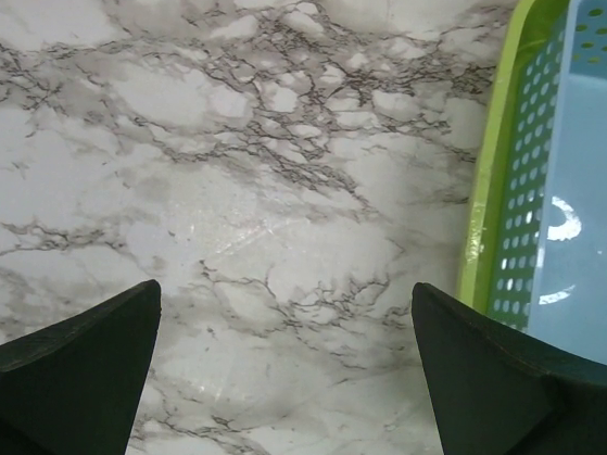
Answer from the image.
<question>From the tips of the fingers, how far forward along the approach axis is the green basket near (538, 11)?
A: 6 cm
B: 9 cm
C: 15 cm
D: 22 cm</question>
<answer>D</answer>
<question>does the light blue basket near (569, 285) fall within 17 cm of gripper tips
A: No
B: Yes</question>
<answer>A</answer>
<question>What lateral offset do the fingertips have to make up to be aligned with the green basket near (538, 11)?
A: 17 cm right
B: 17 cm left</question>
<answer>A</answer>
